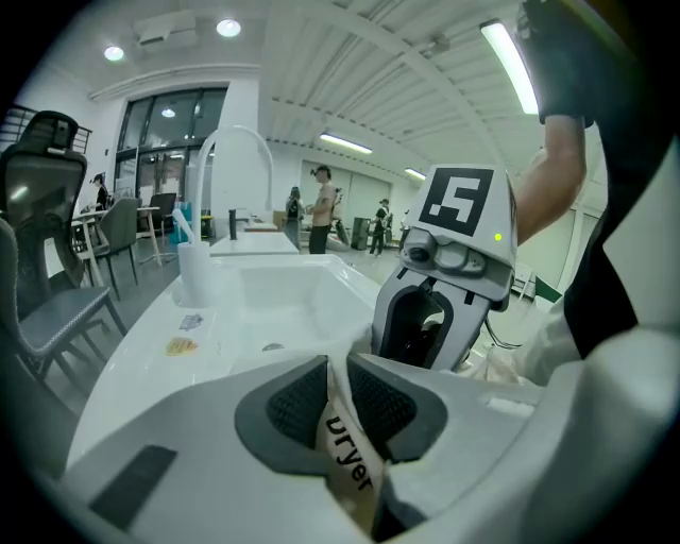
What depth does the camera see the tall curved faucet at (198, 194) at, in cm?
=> It's roughly 20.2 centimetres from the lens.
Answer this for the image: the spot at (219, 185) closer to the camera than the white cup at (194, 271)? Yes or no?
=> no
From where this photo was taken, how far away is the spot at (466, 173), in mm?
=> Roughly 91 millimetres from the viewpoint.
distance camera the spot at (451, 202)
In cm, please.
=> Around 10.2 centimetres.
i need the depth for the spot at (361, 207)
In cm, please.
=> The camera is 501.1 centimetres from the spot at (361, 207).
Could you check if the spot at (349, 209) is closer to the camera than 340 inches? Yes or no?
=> yes
